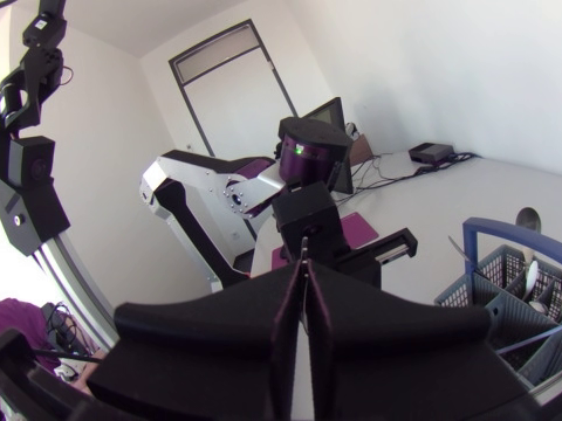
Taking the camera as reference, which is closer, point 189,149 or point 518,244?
point 518,244

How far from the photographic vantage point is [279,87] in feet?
8.861

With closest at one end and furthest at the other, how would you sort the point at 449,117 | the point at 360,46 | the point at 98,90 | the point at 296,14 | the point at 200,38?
the point at 449,117
the point at 360,46
the point at 98,90
the point at 296,14
the point at 200,38

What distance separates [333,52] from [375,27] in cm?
90.9

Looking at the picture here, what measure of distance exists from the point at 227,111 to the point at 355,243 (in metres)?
2.494

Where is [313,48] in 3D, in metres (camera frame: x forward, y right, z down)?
(2.431, 0.309, -1.716)

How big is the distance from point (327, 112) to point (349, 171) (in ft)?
0.882

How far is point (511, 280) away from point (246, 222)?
2985 millimetres

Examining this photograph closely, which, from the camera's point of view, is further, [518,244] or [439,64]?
[439,64]

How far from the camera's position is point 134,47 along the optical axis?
2308 mm

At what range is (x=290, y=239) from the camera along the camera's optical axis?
0.199 metres

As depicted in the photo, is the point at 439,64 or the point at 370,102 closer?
the point at 439,64

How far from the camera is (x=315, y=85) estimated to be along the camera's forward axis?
267.2cm

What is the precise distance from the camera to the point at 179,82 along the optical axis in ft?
8.896

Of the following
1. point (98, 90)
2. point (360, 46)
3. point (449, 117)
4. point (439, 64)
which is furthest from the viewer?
point (98, 90)

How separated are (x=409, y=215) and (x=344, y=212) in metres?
0.315

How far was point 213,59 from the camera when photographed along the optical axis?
8.705 ft

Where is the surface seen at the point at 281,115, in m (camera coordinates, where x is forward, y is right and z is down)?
(2.782, -0.006, -1.040)

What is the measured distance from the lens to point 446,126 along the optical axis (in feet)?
3.268

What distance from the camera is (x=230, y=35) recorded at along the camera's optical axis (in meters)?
2.565

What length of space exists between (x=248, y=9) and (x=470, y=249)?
10.773 feet

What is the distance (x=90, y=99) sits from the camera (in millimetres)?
1570

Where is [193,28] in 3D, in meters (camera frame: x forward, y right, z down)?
(2.521, -1.106, -2.144)
